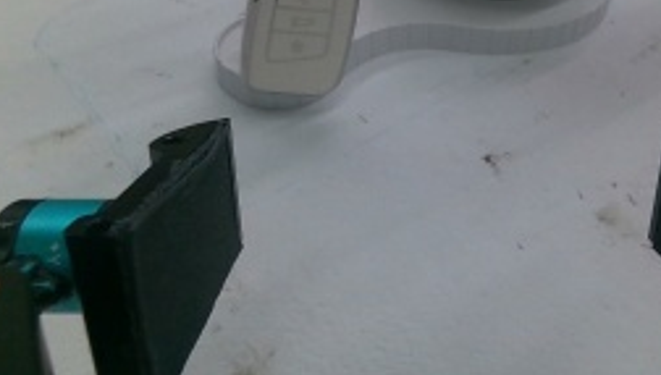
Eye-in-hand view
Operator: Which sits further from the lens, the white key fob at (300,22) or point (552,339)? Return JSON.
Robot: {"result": "white key fob at (300,22)"}
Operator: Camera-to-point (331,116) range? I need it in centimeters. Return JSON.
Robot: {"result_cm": 24.9}
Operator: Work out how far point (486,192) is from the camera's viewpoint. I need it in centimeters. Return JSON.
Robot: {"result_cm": 21.9}
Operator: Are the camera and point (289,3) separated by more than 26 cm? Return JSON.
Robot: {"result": false}
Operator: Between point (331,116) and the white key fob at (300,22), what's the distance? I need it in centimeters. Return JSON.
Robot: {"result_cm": 5.1}
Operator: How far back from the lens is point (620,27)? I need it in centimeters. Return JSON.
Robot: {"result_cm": 29.5}
